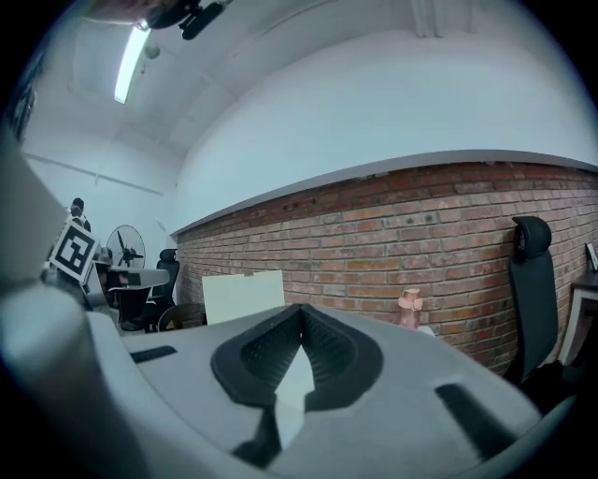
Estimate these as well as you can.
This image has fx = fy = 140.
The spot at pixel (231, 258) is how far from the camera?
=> ~1039 mm.
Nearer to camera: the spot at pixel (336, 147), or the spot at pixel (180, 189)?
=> The spot at pixel (336, 147).
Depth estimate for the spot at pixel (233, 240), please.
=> ~1056 mm.
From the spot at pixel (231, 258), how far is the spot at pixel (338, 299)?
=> ~859 mm.
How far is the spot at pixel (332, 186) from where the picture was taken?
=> ~708 mm.
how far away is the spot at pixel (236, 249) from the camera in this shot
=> ~1017 mm.
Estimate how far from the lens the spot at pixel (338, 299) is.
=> ~610 mm.
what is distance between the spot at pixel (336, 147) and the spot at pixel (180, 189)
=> ~2496 mm.
